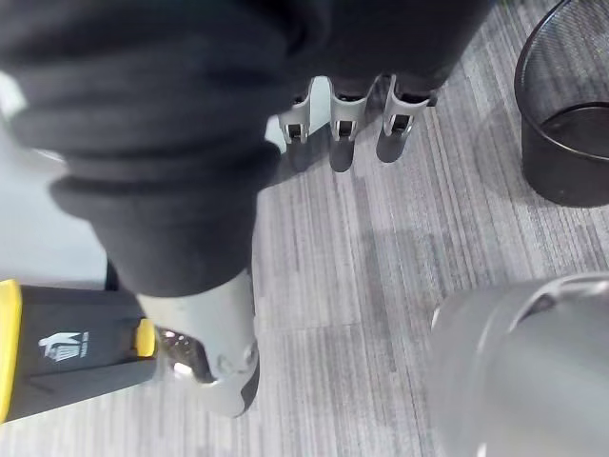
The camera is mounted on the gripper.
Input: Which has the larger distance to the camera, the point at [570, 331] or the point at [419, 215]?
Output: The point at [419, 215].
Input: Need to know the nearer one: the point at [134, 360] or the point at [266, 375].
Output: The point at [266, 375].
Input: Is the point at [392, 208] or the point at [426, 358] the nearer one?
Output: The point at [426, 358].
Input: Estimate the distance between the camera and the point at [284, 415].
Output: 68.4 cm.
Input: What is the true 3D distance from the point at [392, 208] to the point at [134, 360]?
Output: 89.1 cm.
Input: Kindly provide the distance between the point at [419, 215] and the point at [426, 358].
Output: 28.6 cm.
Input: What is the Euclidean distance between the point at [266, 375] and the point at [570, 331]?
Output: 68.1 cm.
